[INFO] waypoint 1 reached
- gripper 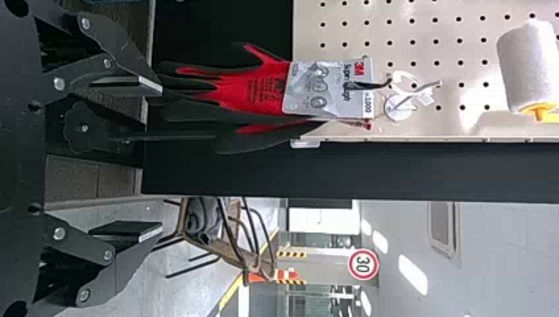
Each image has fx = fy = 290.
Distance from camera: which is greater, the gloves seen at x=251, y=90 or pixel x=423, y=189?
pixel x=423, y=189
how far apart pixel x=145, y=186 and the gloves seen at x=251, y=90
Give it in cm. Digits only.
30.3
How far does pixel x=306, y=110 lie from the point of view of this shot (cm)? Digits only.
27.3
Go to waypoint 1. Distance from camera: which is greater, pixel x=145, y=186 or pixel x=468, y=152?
pixel x=145, y=186
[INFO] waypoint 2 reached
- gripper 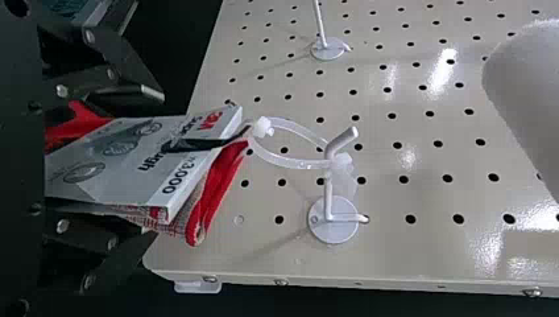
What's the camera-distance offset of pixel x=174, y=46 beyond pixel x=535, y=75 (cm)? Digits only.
25.9
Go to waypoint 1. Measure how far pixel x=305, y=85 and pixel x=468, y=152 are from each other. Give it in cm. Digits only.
27.3
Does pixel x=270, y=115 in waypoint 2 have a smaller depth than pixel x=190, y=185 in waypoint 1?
yes
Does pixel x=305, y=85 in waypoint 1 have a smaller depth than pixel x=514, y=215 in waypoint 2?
no
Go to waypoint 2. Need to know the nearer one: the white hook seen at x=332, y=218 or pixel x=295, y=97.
white hook seen at x=332, y=218
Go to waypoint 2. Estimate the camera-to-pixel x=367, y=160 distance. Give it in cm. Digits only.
21.5
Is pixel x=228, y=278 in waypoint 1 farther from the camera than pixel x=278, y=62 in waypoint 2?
yes
